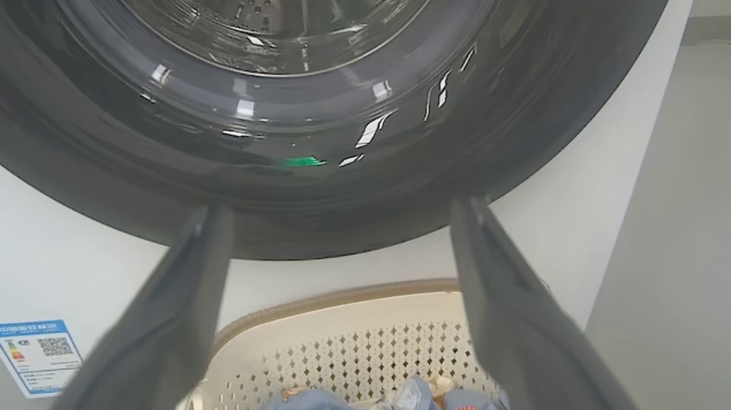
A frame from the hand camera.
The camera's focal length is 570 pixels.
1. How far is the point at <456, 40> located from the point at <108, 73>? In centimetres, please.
about 24.0 cm
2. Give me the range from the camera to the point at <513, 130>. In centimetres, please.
about 39.0 cm
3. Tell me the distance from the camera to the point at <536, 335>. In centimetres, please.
about 7.7 cm
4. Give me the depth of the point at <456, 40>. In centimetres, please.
about 39.8 cm
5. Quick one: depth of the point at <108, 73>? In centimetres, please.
about 37.2 cm
